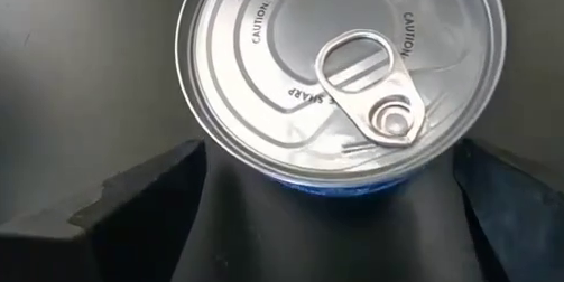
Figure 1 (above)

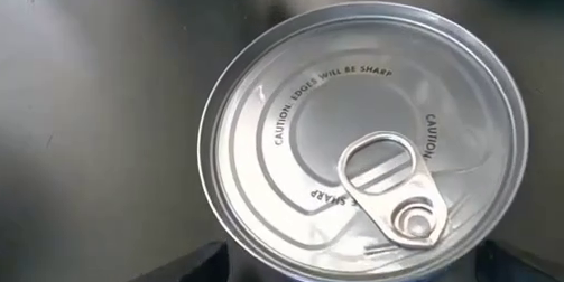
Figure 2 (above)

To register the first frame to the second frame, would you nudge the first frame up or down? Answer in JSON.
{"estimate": "down"}
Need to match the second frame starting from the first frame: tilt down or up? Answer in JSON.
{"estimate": "up"}
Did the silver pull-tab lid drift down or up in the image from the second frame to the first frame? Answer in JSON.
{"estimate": "up"}
